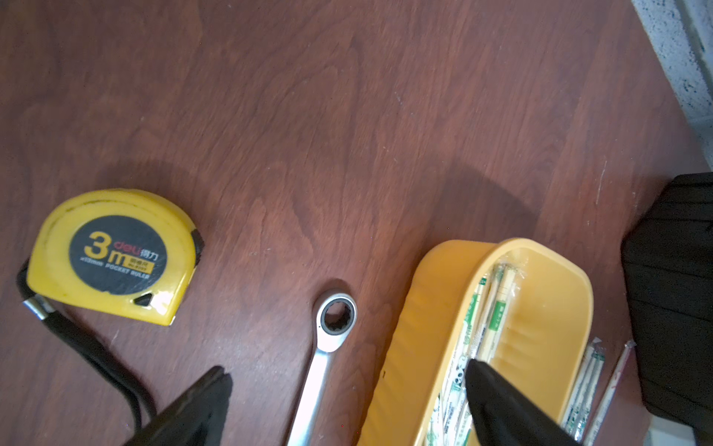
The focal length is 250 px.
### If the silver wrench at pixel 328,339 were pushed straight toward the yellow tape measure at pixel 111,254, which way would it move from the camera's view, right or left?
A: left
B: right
A

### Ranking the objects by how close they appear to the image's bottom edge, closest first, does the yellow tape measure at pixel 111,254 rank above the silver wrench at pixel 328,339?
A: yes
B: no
B

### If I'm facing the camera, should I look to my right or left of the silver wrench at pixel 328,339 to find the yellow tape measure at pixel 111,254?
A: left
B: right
B

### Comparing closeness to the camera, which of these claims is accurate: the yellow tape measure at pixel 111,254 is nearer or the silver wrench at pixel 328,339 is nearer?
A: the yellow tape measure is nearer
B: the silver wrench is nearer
A

